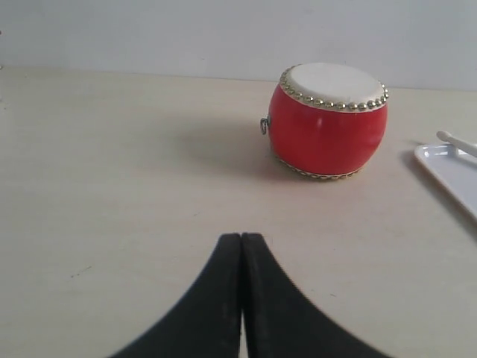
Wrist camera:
If I'm looking through this camera, how far away is the drum?
1: 19.0 cm 2: 38.4 cm 3: 77.6 cm
2
Confirm or deny: the drum is wider than 20 cm.
1: No 2: Yes
1
